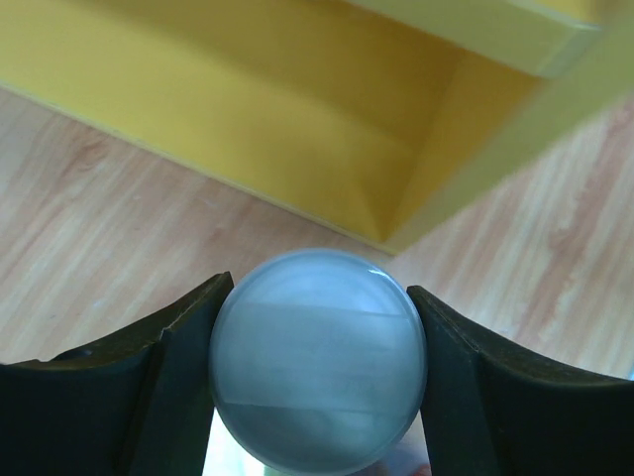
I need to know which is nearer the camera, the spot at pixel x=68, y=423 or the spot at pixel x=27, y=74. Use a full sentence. Depth-wise, of the spot at pixel x=68, y=423 and the spot at pixel x=27, y=74, the nearer is the spot at pixel x=68, y=423.
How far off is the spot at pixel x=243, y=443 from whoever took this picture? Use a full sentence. The distance from the camera to the spot at pixel x=243, y=443 is 4.3 in.
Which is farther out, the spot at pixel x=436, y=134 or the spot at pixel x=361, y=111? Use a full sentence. In terms of distance to the camera, between the spot at pixel x=436, y=134 and the spot at pixel x=361, y=111 the larger belongs to the spot at pixel x=361, y=111.
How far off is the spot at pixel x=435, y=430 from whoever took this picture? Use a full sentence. From where the picture was taken, the spot at pixel x=435, y=430 is about 4.2 in away.
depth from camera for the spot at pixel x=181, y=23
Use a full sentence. In this image, the depth of the spot at pixel x=181, y=23 is roughly 10.0 in.
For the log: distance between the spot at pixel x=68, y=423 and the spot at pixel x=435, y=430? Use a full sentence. In the real scene, the spot at pixel x=68, y=423 and the spot at pixel x=435, y=430 are separated by 3.5 in, point to point.
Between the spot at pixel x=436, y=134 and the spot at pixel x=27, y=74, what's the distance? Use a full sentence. The vector from the spot at pixel x=436, y=134 to the spot at pixel x=27, y=74 has a length of 10.2 in.
